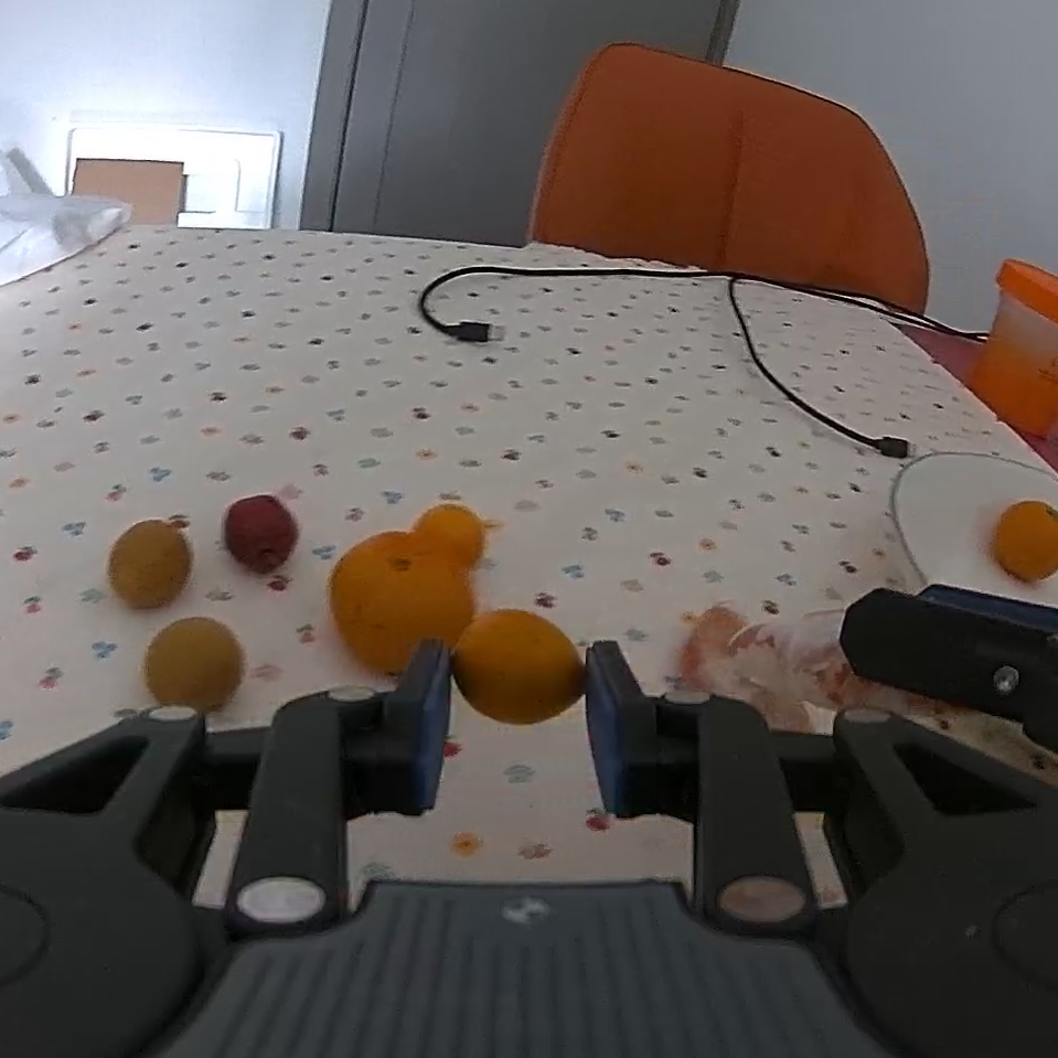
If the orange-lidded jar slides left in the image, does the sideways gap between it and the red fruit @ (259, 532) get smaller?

yes

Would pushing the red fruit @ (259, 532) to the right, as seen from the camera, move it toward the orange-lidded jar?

yes

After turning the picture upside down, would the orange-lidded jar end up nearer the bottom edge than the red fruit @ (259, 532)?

yes

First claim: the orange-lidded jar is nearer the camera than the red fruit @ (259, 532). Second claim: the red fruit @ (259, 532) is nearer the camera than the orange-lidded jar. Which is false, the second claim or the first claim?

the first claim

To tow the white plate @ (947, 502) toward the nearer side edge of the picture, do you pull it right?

yes

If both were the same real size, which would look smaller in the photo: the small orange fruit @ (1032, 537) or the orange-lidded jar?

the orange-lidded jar

